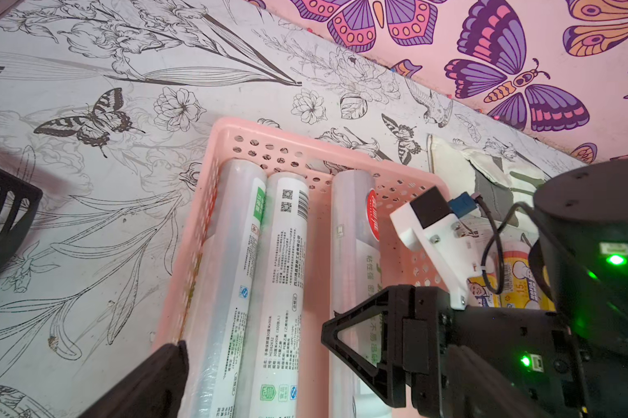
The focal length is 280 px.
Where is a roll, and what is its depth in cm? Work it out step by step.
Pixel: (213, 333)
Edge pixels: (189, 304), (247, 313)
Span in the image = sqrt((247 - 189)**2 + (313 - 304)**2) = 59 px
Real span ~ 4.4 cm
Distance from the camera = focal length * real span / span in the image = 280 * 4.4 / 59 = 20.9 cm
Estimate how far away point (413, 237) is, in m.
0.22
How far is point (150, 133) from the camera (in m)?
0.30
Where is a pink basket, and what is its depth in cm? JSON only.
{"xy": [282, 150], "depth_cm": 27.3}
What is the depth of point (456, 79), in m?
0.55
